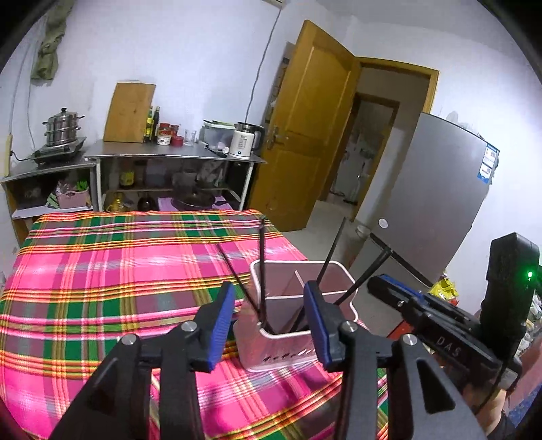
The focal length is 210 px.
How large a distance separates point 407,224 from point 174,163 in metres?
1.558

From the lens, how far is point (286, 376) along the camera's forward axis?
0.856 ft

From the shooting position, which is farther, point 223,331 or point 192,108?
point 192,108

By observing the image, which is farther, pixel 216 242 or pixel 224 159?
pixel 224 159

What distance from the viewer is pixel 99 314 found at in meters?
0.235

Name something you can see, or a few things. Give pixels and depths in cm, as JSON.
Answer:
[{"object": "pale pink plastic holder", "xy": [291, 342], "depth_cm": 22.9}, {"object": "plaid tablecloth", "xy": [119, 271], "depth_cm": 32.1}]

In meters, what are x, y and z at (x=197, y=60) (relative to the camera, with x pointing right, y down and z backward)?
(-0.513, -1.270, -1.076)

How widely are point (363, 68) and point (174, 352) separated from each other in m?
3.875

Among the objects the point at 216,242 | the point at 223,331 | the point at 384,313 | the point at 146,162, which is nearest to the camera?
the point at 223,331

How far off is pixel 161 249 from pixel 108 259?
12.5 cm

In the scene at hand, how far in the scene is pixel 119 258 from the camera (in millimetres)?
349

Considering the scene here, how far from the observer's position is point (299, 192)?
76.04 inches

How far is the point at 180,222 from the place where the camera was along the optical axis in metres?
0.529

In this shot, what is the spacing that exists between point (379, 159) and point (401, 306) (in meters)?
2.972

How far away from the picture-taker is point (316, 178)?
1966 millimetres

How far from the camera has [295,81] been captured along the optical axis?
4.030 ft

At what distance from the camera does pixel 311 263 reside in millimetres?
297

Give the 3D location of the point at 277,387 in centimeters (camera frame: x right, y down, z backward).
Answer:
(1.4, 22.3, -24.2)
